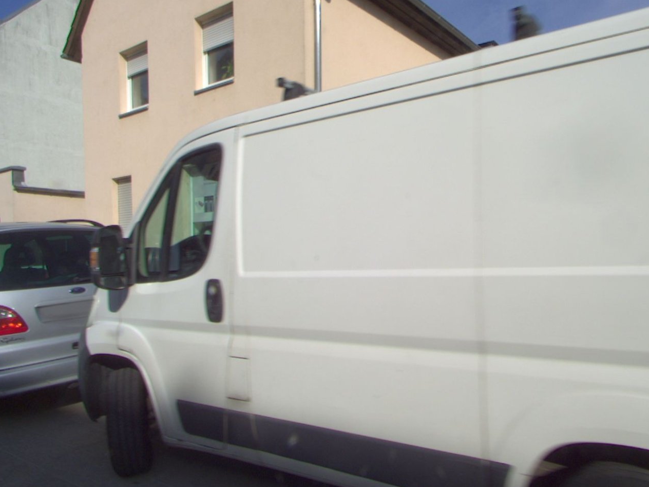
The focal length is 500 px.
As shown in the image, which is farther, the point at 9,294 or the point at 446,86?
the point at 9,294

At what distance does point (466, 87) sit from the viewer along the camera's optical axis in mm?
1920

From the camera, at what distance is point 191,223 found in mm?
2671

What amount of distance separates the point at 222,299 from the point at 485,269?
4.53 ft

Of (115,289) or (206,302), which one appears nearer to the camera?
(206,302)

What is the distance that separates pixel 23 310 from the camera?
435 cm

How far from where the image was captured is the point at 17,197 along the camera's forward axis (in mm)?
16115

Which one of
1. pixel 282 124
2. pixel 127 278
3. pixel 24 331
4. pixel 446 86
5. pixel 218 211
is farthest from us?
pixel 24 331

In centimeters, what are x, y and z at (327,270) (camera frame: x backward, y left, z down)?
(-229, -2, 12)

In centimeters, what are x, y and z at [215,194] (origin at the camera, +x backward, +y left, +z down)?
(-276, 57, -25)

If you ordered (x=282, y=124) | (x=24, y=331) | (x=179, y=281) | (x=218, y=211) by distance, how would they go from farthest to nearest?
(x=24, y=331)
(x=179, y=281)
(x=218, y=211)
(x=282, y=124)

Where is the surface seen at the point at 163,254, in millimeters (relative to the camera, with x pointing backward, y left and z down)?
(-3099, 956, 63)

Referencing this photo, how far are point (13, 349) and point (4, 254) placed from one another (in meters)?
0.74

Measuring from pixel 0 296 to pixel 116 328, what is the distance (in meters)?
1.62

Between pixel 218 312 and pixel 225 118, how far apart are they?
38.8 inches

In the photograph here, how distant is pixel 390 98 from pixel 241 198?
3.12ft

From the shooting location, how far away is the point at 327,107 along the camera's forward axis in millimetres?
2315

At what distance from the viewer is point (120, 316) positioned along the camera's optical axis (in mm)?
3291

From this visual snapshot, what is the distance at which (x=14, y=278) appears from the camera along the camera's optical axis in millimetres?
4325

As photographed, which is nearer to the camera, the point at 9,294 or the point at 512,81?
the point at 512,81

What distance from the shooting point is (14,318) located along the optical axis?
435 centimetres

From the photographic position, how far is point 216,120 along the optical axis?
2.78m

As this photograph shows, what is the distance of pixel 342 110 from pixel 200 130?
38.0 inches
